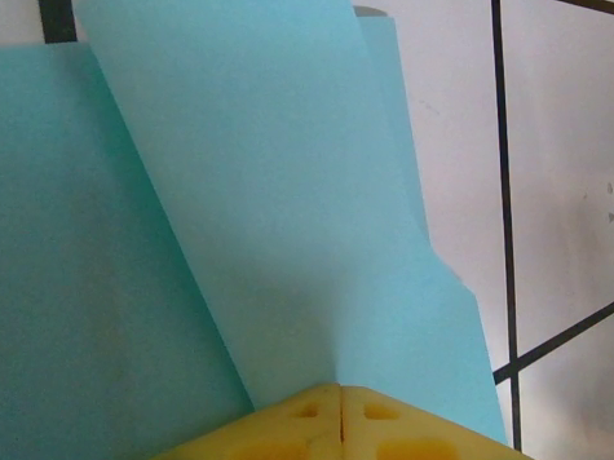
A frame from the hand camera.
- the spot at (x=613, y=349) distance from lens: 0.174 metres
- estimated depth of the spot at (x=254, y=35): 0.077 metres
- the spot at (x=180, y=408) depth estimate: 0.078 metres
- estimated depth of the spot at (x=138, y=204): 0.073 metres
